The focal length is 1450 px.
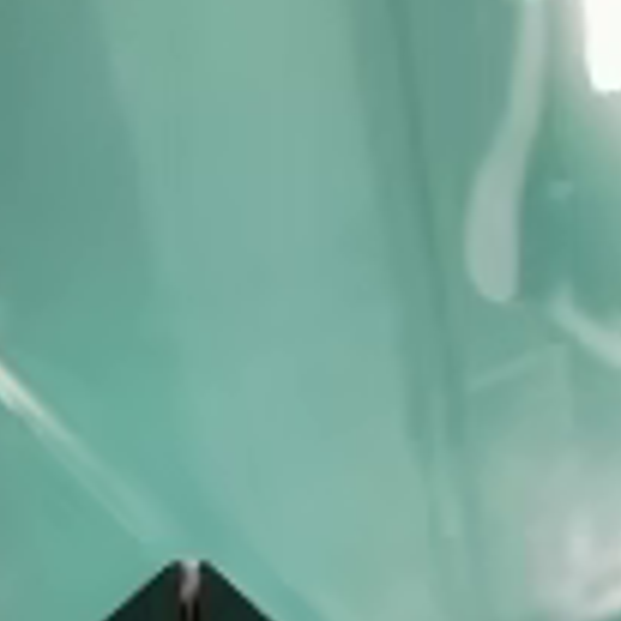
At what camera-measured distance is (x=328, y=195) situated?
39.0 cm

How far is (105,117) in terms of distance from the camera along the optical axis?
352 mm

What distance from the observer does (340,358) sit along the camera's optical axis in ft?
1.340

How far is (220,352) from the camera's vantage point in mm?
389

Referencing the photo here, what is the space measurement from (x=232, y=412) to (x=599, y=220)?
12.7 centimetres

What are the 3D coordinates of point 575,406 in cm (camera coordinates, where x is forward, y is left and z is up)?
(45.8, -8.2, -3.0)

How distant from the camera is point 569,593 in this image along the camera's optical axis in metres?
0.480

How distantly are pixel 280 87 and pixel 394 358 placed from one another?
0.090 m

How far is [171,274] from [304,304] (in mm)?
42

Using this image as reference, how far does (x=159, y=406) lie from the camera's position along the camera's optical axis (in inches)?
15.15

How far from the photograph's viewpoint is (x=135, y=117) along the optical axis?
35.7 centimetres

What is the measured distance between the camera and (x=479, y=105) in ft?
1.329

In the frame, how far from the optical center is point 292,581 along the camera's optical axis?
424mm

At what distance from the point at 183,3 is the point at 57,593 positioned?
159 mm

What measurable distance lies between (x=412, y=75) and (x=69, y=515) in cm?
14.9

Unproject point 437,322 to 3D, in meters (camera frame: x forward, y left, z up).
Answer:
(0.422, -0.036, -0.004)

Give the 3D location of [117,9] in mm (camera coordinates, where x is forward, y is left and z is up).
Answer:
(346, 46, 72)

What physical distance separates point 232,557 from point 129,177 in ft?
0.384
